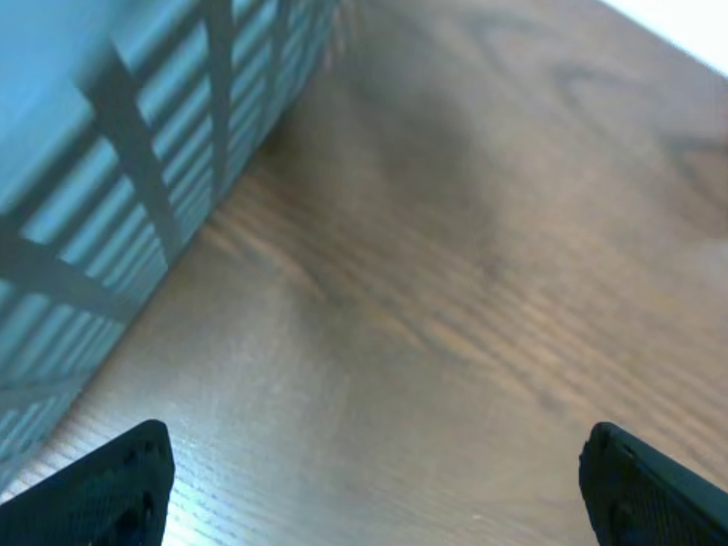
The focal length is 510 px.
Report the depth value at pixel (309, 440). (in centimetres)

31.6 centimetres.

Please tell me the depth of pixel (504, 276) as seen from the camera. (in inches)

14.4 inches.

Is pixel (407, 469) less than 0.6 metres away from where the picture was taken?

Yes.

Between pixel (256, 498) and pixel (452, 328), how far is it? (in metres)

0.164 metres.

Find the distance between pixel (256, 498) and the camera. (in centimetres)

30.4 centimetres.

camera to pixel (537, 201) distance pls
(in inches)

15.2 inches.

